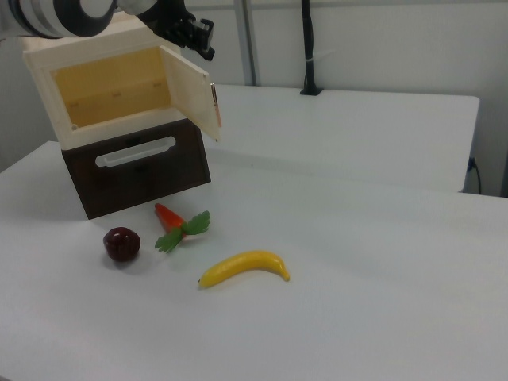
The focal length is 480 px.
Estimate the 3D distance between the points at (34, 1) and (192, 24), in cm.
25.0
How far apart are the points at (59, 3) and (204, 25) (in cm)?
25.1
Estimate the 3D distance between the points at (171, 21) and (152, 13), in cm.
3.6
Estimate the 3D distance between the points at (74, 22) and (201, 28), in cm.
23.3
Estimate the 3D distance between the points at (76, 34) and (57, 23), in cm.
2.6
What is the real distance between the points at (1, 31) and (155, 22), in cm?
22.1
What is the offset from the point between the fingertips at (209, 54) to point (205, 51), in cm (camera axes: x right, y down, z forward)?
-0.7, 0.2, -2.2
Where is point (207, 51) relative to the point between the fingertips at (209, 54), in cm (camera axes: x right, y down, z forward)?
-0.2, 0.3, -2.5
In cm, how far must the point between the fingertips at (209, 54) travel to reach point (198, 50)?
3.2
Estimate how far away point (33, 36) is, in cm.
69.4
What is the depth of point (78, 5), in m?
0.610
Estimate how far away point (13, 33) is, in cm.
67.7
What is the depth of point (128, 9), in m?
0.729
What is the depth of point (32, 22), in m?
0.653
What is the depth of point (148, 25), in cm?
77.1
